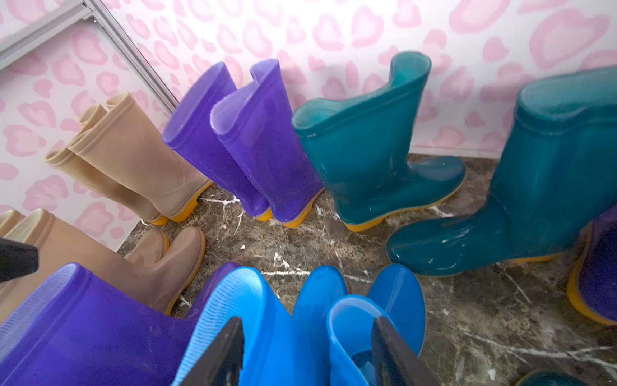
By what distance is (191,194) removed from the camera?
619 mm

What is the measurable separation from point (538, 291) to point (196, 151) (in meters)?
0.523

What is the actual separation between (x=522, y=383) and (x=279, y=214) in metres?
0.397

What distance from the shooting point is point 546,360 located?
1.002ft

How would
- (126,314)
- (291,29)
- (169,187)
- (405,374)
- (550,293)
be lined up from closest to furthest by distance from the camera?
(405,374)
(126,314)
(550,293)
(291,29)
(169,187)

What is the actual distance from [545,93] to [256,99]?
295 millimetres

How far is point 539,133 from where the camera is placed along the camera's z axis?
18.4 cm

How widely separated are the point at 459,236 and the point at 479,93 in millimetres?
252

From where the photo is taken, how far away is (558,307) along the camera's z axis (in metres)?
0.329

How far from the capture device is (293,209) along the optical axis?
47.8 centimetres

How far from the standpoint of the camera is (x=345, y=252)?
1.486 ft

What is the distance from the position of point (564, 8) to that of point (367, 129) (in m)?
0.305

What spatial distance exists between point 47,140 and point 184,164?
299 mm

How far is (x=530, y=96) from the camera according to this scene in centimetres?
18.6

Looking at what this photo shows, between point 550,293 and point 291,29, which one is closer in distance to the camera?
point 550,293

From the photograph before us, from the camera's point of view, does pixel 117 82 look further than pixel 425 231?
Yes

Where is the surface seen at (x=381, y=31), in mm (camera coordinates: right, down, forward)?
(124, -256, 409)

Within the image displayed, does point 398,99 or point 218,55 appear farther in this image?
point 218,55

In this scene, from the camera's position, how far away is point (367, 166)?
12.74 inches

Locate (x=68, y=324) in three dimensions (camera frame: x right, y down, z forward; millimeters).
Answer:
(-233, 119, 230)

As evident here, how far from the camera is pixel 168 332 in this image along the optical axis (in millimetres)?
339

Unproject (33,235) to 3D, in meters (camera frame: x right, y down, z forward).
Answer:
(-0.344, 0.049, 0.295)

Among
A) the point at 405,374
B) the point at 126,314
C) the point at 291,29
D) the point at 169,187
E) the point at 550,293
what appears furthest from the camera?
the point at 169,187
